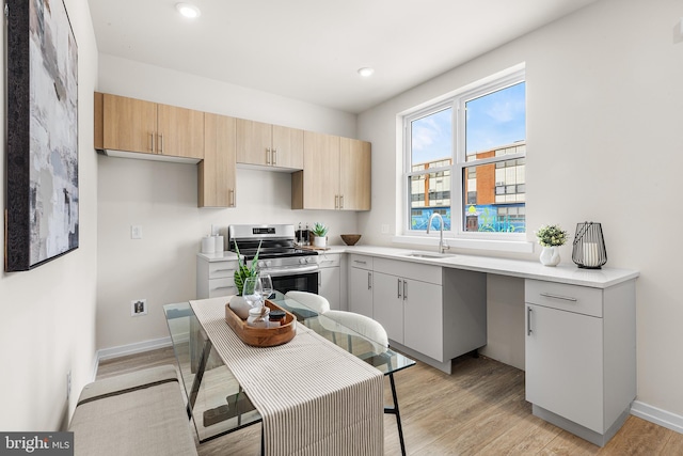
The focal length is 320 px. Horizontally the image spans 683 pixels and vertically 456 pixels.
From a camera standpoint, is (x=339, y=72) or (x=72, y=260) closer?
(x=72, y=260)

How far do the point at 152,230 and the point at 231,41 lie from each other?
1872mm

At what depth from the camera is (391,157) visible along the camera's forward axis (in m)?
4.00

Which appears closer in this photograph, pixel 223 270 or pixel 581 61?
pixel 581 61

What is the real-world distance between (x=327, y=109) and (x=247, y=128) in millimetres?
1368

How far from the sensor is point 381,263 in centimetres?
323

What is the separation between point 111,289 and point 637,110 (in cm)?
429

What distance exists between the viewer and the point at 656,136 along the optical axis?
2.01 m

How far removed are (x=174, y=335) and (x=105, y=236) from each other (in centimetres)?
199

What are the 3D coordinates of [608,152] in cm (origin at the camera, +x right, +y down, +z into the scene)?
(182, -51, 221)

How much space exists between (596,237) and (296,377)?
228cm

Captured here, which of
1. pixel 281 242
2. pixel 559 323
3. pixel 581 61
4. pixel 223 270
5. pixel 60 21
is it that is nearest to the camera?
pixel 60 21

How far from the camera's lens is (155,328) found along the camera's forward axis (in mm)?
3158

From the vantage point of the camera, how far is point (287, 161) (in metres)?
3.57

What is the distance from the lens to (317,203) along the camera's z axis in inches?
150

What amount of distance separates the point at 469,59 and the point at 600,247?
6.45ft

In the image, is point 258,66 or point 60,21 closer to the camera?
point 60,21

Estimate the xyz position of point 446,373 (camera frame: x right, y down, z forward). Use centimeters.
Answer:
(86, 119, 267)

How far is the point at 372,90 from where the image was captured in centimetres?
372

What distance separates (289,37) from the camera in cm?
266

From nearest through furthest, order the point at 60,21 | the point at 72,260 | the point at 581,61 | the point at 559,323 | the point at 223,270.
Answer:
the point at 60,21
the point at 72,260
the point at 559,323
the point at 581,61
the point at 223,270

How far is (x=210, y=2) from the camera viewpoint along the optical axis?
2.23m

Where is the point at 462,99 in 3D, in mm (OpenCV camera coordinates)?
(1214, -1284, 3256)
